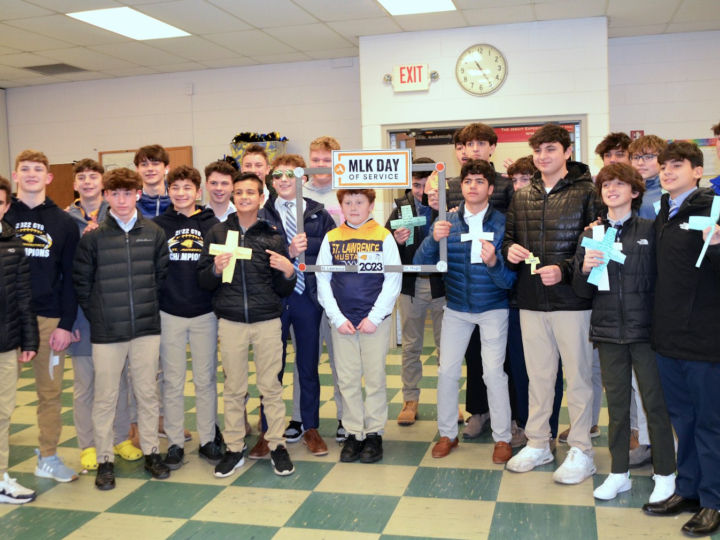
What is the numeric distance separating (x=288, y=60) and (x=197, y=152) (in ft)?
5.69

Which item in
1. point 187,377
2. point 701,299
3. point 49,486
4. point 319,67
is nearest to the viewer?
point 701,299

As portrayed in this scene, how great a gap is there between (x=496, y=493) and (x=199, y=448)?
1.87 m

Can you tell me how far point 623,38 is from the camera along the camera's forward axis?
24.7ft

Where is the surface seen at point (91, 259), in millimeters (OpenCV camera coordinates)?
(-1474, -57, 3640)

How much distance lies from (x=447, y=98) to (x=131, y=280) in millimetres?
4607

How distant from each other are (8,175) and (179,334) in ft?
24.3

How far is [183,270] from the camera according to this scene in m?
3.91

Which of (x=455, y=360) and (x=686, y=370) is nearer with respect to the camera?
(x=686, y=370)

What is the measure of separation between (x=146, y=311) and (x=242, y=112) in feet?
18.1

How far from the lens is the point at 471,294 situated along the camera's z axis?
3.79 m

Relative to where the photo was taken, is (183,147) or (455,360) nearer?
(455,360)

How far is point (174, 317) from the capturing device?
153 inches

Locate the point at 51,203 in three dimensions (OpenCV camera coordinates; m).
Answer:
(-1.79, -0.38, 3.85)

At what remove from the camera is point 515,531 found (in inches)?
115

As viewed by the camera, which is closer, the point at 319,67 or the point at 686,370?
the point at 686,370

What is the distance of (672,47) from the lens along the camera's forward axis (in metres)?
7.43

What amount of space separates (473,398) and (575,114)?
390cm

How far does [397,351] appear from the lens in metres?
7.09

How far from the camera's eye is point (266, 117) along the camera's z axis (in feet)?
28.3

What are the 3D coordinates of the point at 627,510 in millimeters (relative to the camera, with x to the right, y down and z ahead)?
(1243, 1120, 3086)

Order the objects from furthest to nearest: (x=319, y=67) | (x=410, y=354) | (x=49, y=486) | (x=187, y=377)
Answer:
1. (x=319, y=67)
2. (x=187, y=377)
3. (x=410, y=354)
4. (x=49, y=486)

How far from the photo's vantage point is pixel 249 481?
3.62 meters
